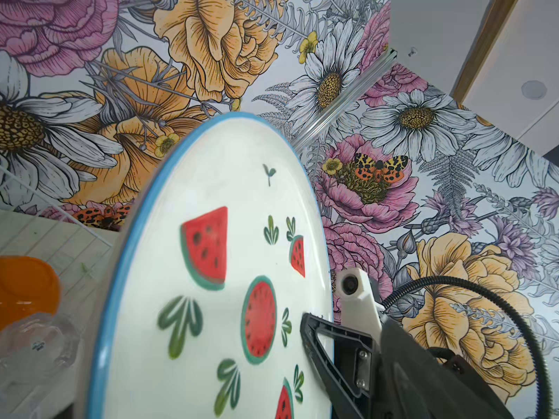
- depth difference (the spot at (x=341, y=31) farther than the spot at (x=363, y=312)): 14 in
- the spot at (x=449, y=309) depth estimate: 23 in
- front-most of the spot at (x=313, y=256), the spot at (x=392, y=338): The spot at (x=392, y=338)
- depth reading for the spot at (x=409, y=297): 25 in
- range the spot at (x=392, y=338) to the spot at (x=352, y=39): 30 in
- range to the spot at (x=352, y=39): 26 in
